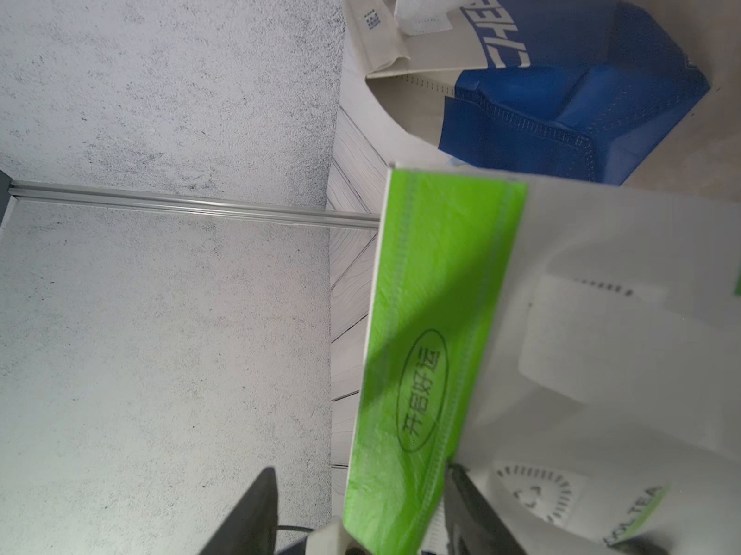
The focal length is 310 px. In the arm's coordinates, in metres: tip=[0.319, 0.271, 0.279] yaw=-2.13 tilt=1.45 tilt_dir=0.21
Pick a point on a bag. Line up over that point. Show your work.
Bag: at (555, 87)
Where the gripper would land: (473, 469)
Offset right in the image ≈ -0.040 m, after correcting for the viewing angle (in raw pixels, the point is right of the landing spot)
Offset up in the image ≈ 0.228 m
Image right, in the arm's axes = (cos(yaw), sin(yaw)) = (cos(-2.13), sin(-2.13)) = (-0.531, -0.848)
Image up, in the arm's axes = (-sin(yaw), cos(yaw)) = (0.848, -0.531)
Move = offset right * image right + offset up * image up = -0.040 * (-0.531, -0.848) + 0.228 * (0.848, -0.531) = (0.215, -0.087) m
New position = tip + move = (0.319, 0.271) + (0.215, -0.087) = (0.534, 0.184) m
Distance to move = sqrt(0.215^2 + (-0.087)^2) = 0.232 m
Lined up before the move (within 0.02 m)? 0.232 >= 0.02, so no
